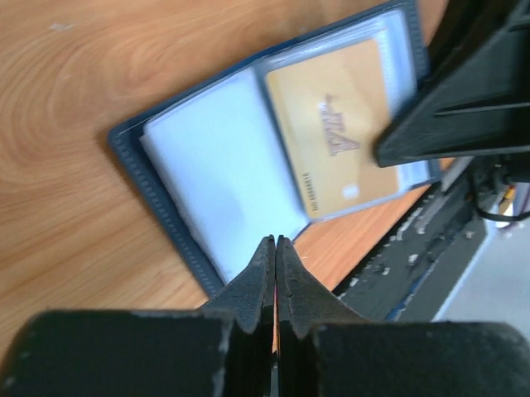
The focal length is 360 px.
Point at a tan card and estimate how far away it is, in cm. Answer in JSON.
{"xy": [328, 88], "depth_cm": 17.2}
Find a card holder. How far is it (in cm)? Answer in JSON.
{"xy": [204, 157], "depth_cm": 16.9}
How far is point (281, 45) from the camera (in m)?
0.171
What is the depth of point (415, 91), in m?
0.179
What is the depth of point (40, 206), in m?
0.136
